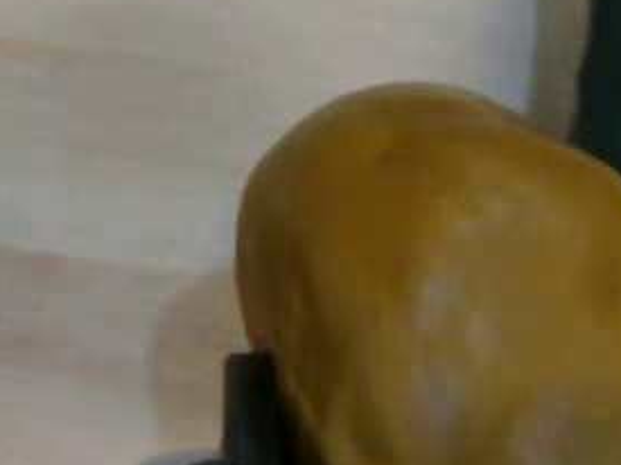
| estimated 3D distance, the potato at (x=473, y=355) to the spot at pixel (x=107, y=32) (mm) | 170 |
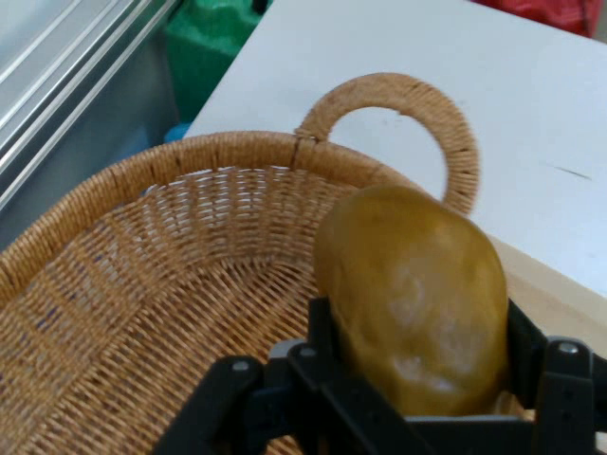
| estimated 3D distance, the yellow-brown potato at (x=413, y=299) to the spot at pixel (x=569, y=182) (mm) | 352 |
